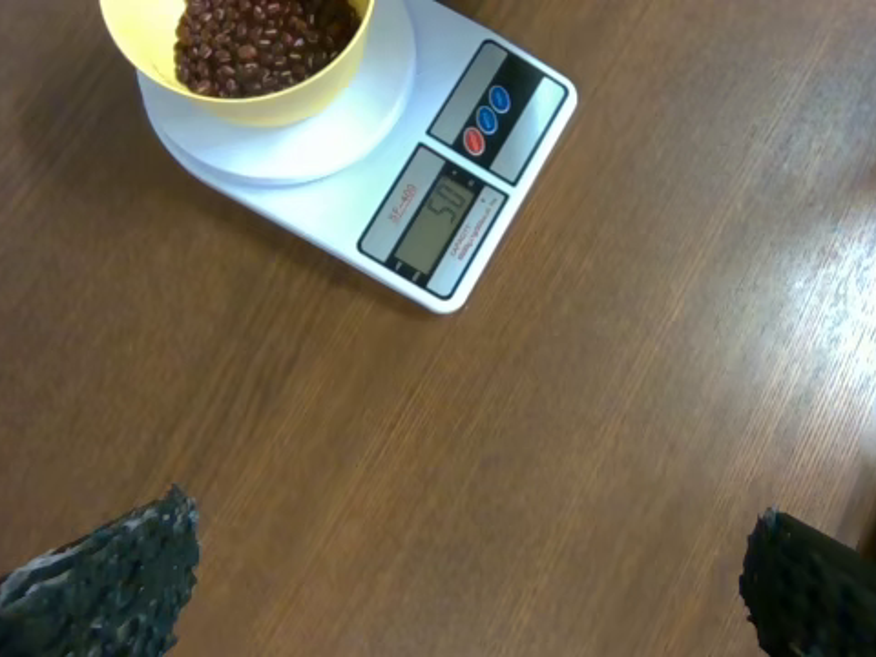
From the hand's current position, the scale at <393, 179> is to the left.
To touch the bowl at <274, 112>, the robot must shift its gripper ninety-three millimetres left, forty-three millimetres up and two hundred eleven millimetres forward.
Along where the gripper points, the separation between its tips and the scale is two hundred forty-three millimetres.
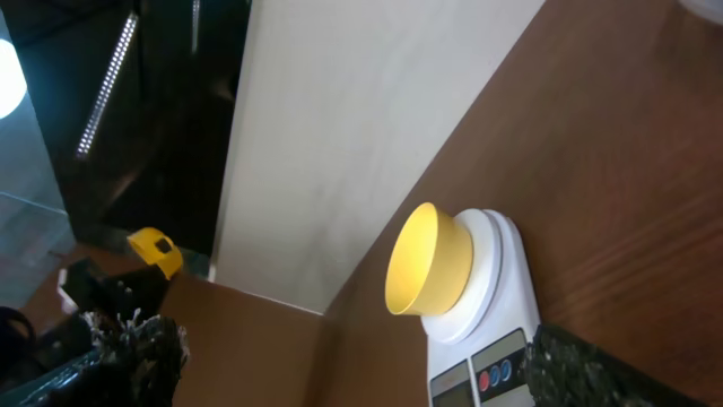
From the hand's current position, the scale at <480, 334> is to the right.
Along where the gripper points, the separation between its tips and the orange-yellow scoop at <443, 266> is two hundred four millimetres.
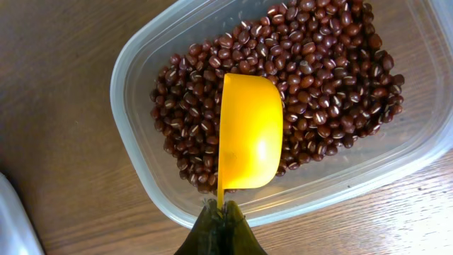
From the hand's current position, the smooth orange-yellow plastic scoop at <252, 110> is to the right.
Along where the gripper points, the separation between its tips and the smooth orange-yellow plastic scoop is twenty-three millimetres.
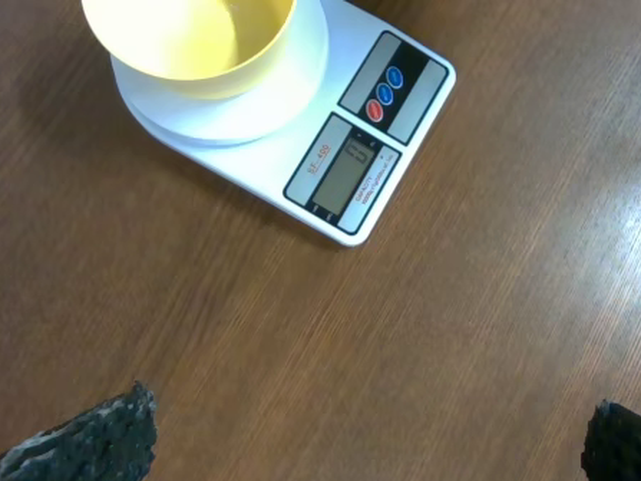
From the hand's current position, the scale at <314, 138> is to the left.
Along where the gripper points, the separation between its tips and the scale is two hundred forty-four millimetres.
